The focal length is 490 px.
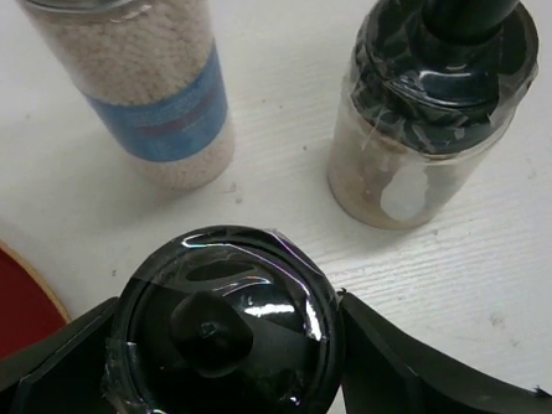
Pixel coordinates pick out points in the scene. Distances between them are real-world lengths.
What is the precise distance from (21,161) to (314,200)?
0.551ft

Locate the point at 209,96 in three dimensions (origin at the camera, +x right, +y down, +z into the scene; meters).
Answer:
(-0.028, -0.045, 0.202)

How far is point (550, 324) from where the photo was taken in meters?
0.24

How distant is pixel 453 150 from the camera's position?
0.565 feet

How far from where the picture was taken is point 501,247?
25.1 centimetres

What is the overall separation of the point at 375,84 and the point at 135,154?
0.372 ft

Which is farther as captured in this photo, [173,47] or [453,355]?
[453,355]

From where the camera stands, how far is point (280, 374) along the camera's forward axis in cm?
11.0

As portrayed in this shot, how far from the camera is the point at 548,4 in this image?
0.985 feet

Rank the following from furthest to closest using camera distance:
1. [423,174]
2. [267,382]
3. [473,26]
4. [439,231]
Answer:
[439,231] > [423,174] > [473,26] > [267,382]

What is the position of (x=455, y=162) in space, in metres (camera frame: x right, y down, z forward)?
(0.065, -0.016, 0.182)

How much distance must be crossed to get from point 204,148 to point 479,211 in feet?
0.47

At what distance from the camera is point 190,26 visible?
16.3 cm

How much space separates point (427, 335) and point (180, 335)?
0.554ft

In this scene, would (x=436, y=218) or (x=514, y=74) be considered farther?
(x=436, y=218)

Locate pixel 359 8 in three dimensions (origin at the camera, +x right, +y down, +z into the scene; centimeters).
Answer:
(4.9, -11.8, 30.3)

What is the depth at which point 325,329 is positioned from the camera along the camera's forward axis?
11.6cm

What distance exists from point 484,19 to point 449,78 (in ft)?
0.06

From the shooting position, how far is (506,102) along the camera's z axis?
0.514ft

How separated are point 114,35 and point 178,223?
0.13 m

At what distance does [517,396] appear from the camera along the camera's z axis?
7.2cm

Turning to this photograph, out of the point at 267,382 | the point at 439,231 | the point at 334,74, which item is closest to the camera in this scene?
the point at 267,382
